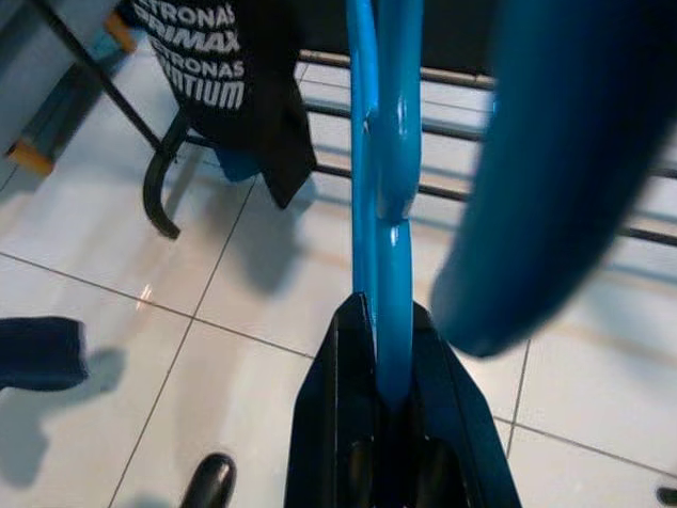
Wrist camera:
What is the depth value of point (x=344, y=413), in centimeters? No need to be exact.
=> 6 centimeters
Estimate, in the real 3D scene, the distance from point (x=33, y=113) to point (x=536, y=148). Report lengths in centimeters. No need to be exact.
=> 109 centimeters
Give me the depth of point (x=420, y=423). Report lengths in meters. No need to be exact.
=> 0.07 meters
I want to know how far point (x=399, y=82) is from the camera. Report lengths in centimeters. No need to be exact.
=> 7 centimeters
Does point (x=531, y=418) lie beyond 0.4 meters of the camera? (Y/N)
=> Y
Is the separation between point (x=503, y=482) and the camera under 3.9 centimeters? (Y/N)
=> N
